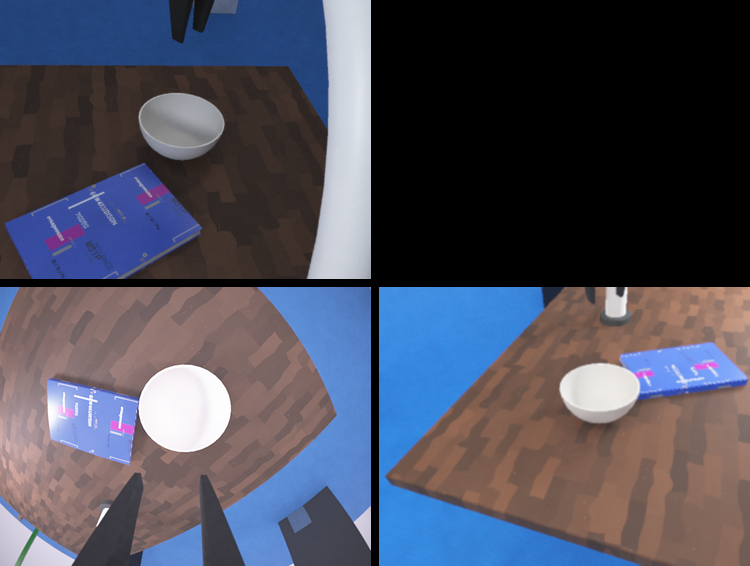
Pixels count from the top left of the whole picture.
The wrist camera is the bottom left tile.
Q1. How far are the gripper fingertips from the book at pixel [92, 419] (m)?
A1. My estimate: 0.28 m.

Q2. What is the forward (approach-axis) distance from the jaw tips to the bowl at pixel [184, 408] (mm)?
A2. Roughly 218 mm ahead of the tips.

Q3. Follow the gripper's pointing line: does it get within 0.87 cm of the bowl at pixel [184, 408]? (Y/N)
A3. N.

